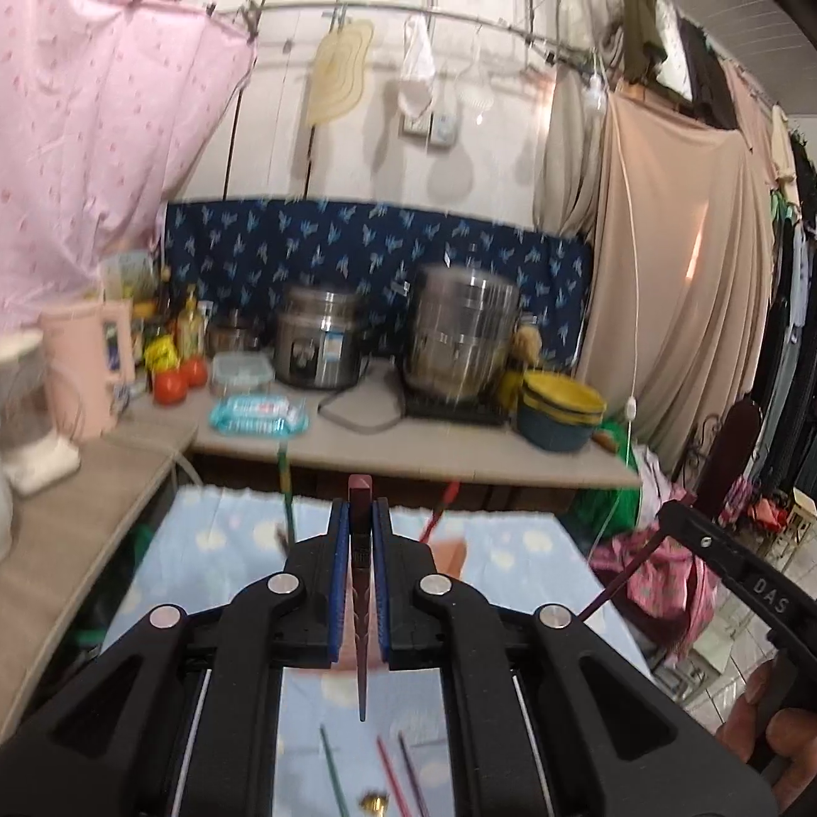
What's the actual width across the cooker?
[a] 0.48m
[b] 0.22m
[c] 1.04m
b
Which is closest to the camera between the pink kettle and the pink basket?
[a] the pink kettle
[b] the pink basket
b
The cooker or the wooden counter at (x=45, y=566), which one's closer?
[a] the cooker
[b] the wooden counter
b
